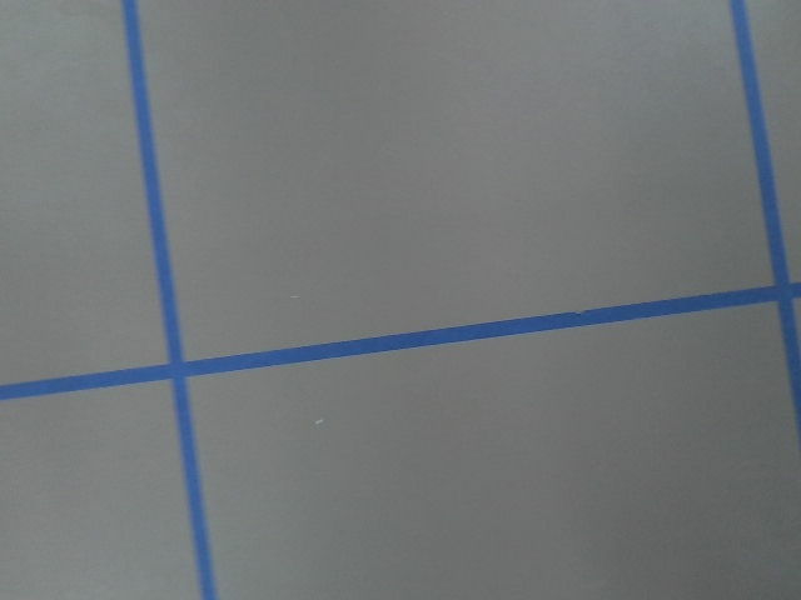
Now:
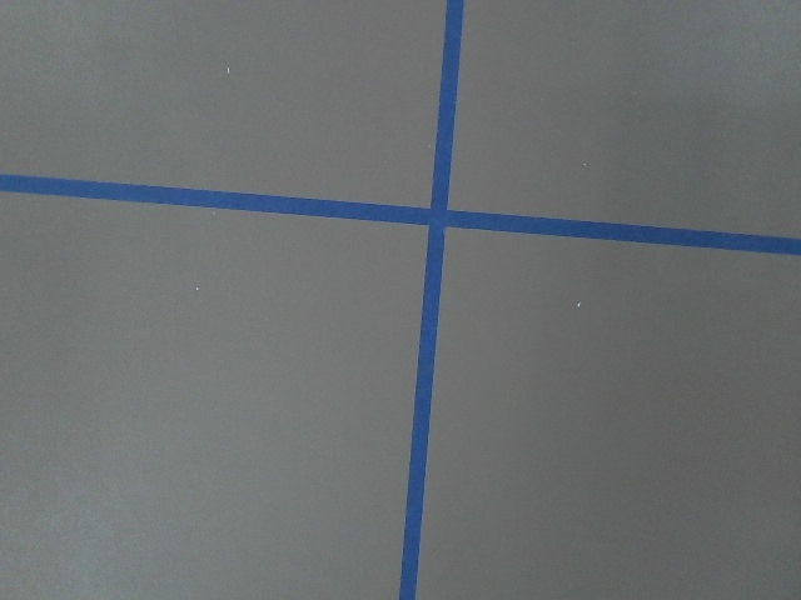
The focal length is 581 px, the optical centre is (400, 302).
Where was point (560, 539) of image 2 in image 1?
out of view
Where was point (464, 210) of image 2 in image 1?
[200, 359]
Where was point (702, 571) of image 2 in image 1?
out of view
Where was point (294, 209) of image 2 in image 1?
[50, 389]
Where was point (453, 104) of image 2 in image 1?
[170, 268]
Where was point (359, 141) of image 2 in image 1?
[95, 318]
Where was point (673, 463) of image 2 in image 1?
[443, 552]
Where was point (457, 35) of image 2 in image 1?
[161, 209]
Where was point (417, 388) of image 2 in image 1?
[190, 528]
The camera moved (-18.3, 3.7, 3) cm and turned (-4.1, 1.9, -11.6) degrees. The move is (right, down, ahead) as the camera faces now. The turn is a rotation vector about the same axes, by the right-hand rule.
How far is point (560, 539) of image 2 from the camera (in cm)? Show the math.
Same point in image 1: out of view, so can't triangulate
Depth by eye ≈ 35.8 cm
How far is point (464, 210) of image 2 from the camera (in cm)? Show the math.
Same point in image 1: (200, 359)
Lens distortion: small
Without the rotation = (200, 359) rotated by (4.1, -1.9, 11.6) degrees = (175, 274)
Disparity in x = 175 - 464 = -289 px
Pixels from centre = 175 - 400 = -225 px
Depth = (focal length × move right - pixels from centre × move ahead) / disparity = (581 × (-18.3) - (-225) × 3) / (-289) = (-10632.3 - (-675)) / (-289) = -9957.3 / (-289) = 34.5 cm
